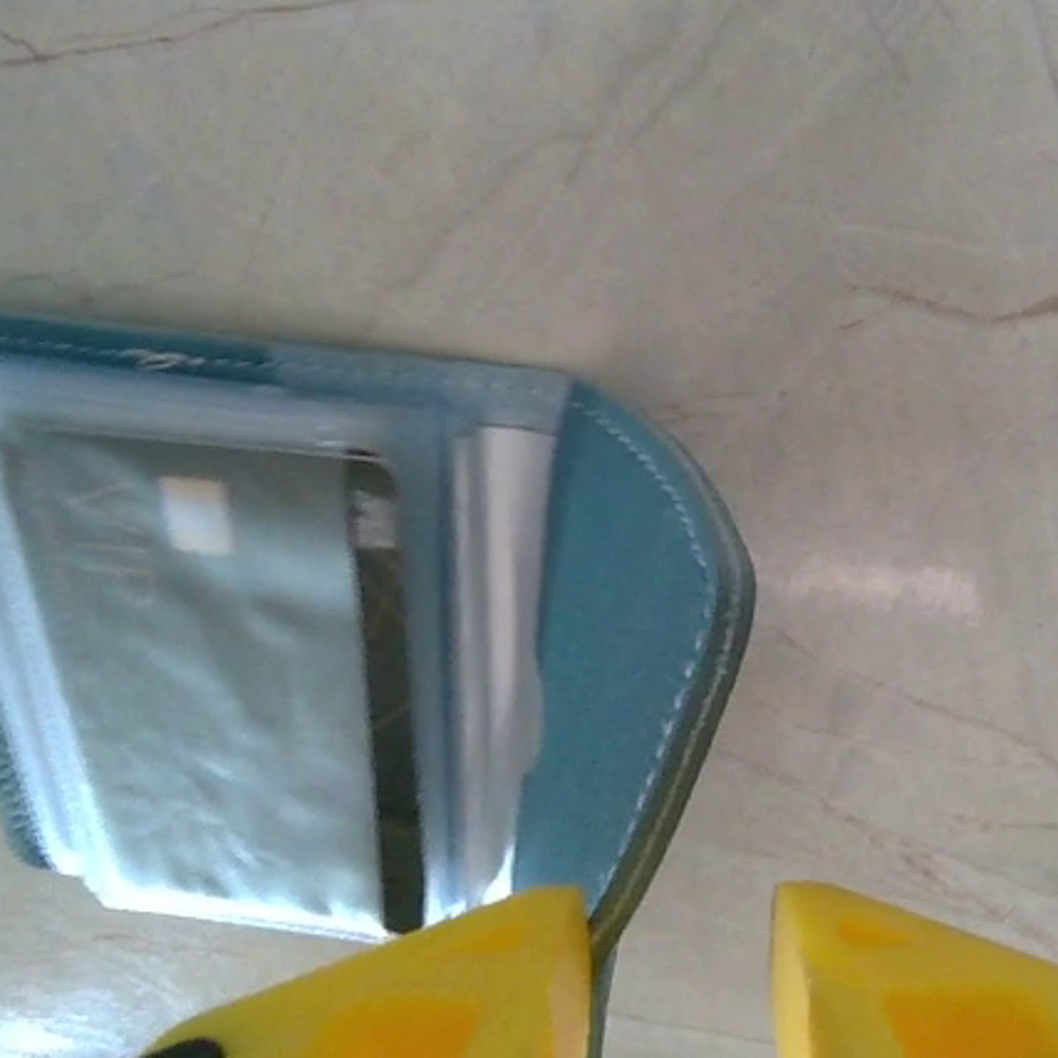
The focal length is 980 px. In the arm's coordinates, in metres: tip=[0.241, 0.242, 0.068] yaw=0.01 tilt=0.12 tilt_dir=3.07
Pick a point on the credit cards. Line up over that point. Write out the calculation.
Credit cards: pixel (201, 687)
Where the gripper would land: (706, 715)
Offset right in the image ~ -0.080 m
Offset up in the image ~ -0.009 m, after correcting for the viewing angle (in raw pixels, the point is above the landing spot)
Image right, in the arm's axes = (cos(yaw), sin(yaw)) = (cos(0.01), sin(0.01)) = (1.000, 0.010)
Image up, in the arm's axes = (-sin(yaw), cos(yaw)) = (-0.010, 1.000)
Move = offset right * image right + offset up * image up = -0.080 * (1.000, 0.010) + (-0.009) * (-0.010, 1.000) = (-0.080, -0.010) m
Target = tip + move = (0.241, 0.242) + (-0.080, -0.010) = (0.161, 0.232) m
Length of the move = sqrt((-0.080)**2 + (-0.010)**2) = 0.081 m
Lined up before the move (within 0.02 m)? 0.081 >= 0.02, so no
